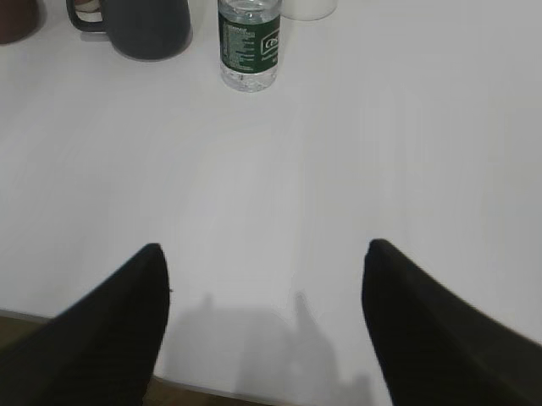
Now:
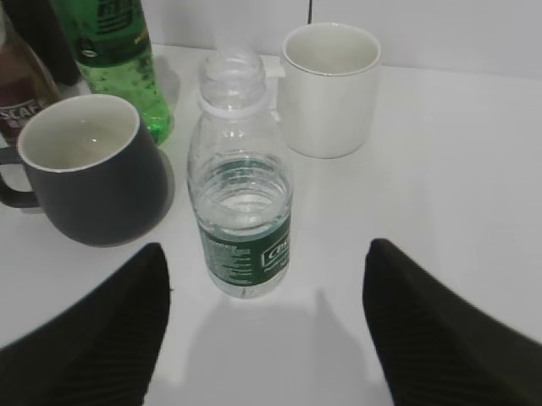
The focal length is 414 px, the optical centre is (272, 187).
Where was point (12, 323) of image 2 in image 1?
[87, 99]
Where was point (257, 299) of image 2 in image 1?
[255, 92]
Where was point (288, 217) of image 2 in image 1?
[279, 17]
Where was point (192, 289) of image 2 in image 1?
[211, 86]
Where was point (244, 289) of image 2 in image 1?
[245, 78]
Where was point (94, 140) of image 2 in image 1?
out of view
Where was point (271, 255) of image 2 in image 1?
[267, 45]
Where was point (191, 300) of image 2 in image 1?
[210, 92]
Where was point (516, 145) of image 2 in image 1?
[441, 16]
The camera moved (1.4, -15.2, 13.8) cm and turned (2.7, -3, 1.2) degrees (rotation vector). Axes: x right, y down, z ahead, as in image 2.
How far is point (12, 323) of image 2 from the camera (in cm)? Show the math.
Same point in image 1: (87, 99)
Lens distortion: small
With the camera's turn undone = (87, 99) rotated by (-2.7, 3, -1.2) degrees = (112, 124)
Shift in y = 124 - 323 = -199 px
Pixels from centre = 124 - 187 = -63 px
Depth = (focal length * move down - pixels from centre * move ahead) / shift = (414 * (-15.2) - (-63) * 13.8) / (-199) = (-6292.8 - (-869.4)) / (-199) = -5423.4 / (-199) = 27.3 cm
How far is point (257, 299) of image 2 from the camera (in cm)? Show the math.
Same point in image 1: (255, 92)
Lens distortion: small
With the camera's turn undone = (255, 92) rotated by (-2.7, 3, -1.2) degrees = (275, 113)
Shift in y = 113 - 299 = -186 px
Pixels from centre = 113 - 187 = -74 px
Depth = (focal length * move down - pixels from centre * move ahead) / shift = (414 * (-15.2) - (-74) * 13.8) / (-186) = (-6292.8 - (-1021.2)) / (-186) = -5271.6 / (-186) = 28.3 cm
